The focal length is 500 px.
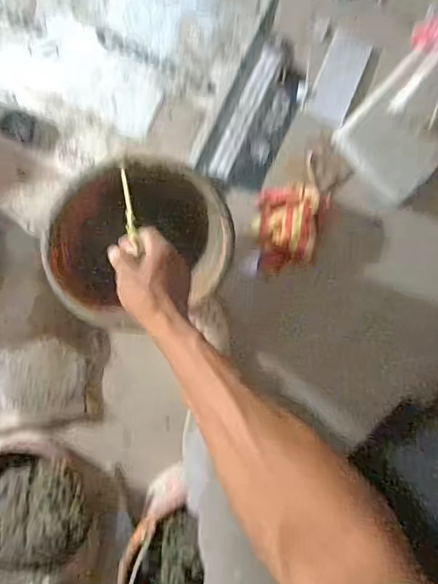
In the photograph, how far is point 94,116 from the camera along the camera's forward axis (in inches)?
38.50

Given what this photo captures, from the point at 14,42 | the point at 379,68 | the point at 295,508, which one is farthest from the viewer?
the point at 379,68

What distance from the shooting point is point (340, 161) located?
1.056 m

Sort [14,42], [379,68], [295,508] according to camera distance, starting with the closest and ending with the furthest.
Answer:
[295,508] → [14,42] → [379,68]

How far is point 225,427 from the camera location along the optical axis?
1.345ft

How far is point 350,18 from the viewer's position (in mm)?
1035

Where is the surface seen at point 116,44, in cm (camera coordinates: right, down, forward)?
(-21.7, -52.0, 95.9)

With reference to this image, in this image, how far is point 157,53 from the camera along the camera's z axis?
38.58 inches

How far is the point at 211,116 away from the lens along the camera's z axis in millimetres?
1026

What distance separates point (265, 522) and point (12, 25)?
994 mm

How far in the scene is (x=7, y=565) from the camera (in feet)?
2.936

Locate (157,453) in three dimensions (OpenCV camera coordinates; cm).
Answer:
(-13.7, 34.0, 115.4)

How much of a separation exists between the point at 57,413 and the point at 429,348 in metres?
0.857

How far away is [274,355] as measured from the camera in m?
1.095

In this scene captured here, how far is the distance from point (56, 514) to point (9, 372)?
27.9cm

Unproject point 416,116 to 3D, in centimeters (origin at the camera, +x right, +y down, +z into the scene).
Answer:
(39.7, -35.8, 97.0)

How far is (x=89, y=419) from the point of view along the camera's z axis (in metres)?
1.077

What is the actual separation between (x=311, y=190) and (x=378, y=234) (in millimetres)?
271

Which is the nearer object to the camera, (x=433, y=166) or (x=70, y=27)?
(x=70, y=27)

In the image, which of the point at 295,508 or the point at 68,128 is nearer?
the point at 295,508

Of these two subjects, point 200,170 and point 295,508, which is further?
point 200,170

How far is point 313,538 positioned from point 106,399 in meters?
0.822

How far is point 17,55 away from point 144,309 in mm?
741
